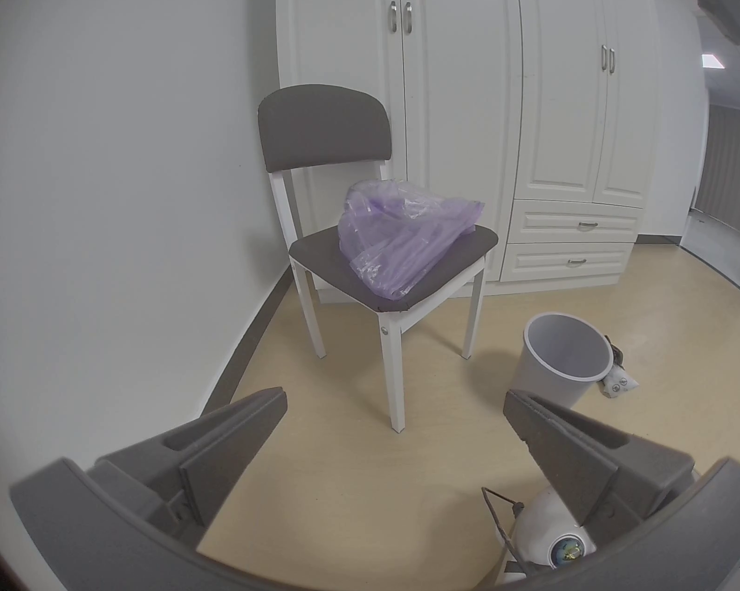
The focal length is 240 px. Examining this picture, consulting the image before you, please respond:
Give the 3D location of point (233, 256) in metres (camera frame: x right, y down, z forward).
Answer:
(-0.479, -0.129, 0.783)

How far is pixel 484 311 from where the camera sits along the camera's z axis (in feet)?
3.09

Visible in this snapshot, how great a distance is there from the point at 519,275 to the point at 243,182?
1198 millimetres

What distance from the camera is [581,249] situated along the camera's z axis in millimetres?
830

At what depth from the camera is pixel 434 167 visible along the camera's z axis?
71.5 cm

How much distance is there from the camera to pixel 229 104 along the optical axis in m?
0.65

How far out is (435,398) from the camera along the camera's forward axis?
0.66 meters

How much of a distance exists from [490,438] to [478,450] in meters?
0.05

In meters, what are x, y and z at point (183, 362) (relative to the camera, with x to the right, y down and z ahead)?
(-0.483, 0.180, 0.537)

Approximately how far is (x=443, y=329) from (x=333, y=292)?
491 mm

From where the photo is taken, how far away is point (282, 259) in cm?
117.5

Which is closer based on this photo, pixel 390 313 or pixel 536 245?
pixel 390 313

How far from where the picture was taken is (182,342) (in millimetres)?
544

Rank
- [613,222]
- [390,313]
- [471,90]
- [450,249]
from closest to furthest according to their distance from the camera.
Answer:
1. [390,313]
2. [450,249]
3. [471,90]
4. [613,222]

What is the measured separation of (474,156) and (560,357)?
0.70m

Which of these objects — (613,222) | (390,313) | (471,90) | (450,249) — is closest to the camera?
(390,313)

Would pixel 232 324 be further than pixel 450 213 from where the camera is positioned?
Yes

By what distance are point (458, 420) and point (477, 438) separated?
0.230 ft

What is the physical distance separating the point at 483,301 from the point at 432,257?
29.63 inches

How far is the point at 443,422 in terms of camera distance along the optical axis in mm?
592

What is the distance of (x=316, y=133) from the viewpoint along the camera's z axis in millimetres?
499

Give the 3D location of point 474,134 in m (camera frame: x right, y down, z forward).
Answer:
(0.332, -0.522, 0.639)
